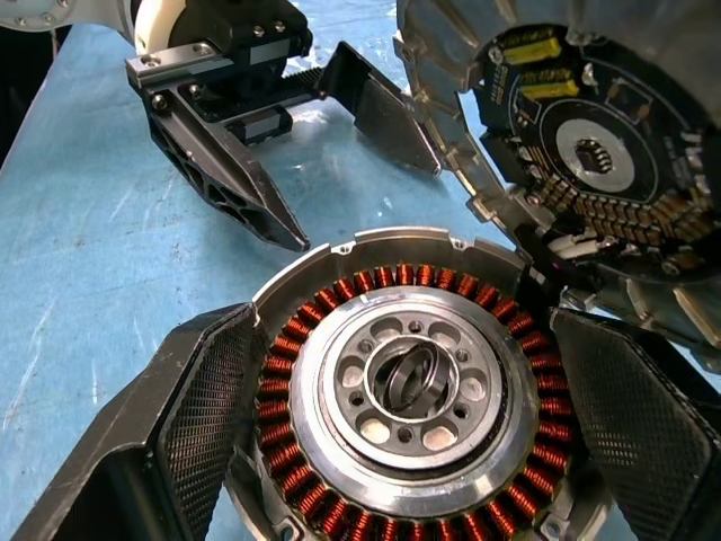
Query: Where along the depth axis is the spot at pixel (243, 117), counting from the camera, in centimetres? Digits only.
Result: 19.0
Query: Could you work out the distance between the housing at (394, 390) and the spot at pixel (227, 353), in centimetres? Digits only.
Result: 4.0
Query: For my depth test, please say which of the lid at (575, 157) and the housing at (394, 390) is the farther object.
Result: housing
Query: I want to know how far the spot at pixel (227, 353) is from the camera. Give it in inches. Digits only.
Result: 3.4
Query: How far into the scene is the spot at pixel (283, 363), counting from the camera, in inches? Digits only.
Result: 4.4
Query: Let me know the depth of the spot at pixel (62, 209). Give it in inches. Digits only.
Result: 8.0
